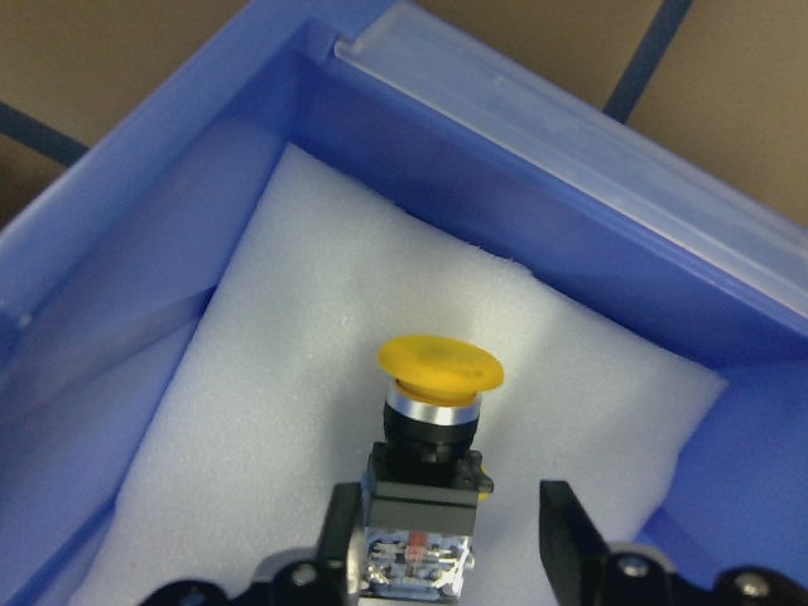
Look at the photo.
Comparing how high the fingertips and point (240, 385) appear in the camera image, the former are lower.
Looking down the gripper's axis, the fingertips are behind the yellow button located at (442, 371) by 1.1 cm.
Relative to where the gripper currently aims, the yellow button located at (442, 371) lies 0.2 cm to the left and 3.7 cm up.
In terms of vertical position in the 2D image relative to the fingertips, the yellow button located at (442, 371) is further up.
